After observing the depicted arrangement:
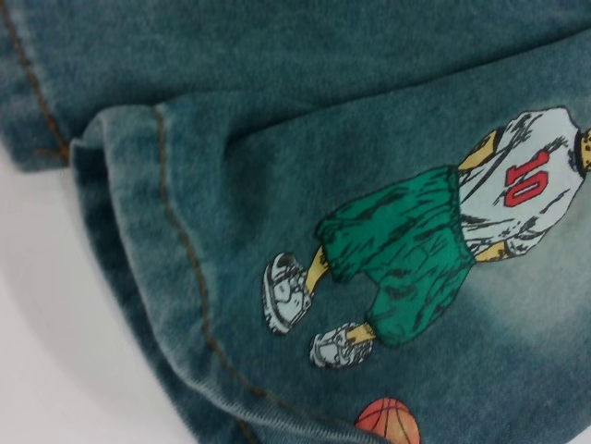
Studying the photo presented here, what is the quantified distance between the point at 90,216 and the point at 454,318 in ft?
0.44

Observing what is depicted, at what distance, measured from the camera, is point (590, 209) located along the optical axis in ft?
0.77

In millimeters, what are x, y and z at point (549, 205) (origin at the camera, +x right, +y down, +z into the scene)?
(102, -8, 223)

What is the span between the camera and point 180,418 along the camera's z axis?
169 mm

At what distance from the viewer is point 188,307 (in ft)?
0.51

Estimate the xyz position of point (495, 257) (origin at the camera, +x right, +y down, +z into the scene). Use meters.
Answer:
(0.079, 0.012, 0.217)

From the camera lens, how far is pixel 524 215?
0.720 ft

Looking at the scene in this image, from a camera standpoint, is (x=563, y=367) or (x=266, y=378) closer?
(x=266, y=378)

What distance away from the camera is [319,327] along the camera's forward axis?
0.18 meters

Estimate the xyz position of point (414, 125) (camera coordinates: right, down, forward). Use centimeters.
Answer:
(4.0, -3.2, 18.1)

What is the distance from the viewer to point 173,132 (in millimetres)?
148

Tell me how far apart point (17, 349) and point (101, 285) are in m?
0.03

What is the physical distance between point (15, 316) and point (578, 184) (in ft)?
0.67

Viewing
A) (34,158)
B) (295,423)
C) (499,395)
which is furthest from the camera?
(499,395)

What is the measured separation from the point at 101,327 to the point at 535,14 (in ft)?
0.67

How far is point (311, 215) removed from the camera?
0.582 feet

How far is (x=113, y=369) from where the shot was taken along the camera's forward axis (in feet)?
0.53

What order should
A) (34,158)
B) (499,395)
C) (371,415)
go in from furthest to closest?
(499,395) > (371,415) > (34,158)

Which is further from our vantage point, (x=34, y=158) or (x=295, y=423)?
(x=295, y=423)

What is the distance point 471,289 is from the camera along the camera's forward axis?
0.702ft

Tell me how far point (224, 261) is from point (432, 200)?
8.0 cm

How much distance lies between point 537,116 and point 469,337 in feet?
0.28

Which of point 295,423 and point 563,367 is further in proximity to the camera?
point 563,367
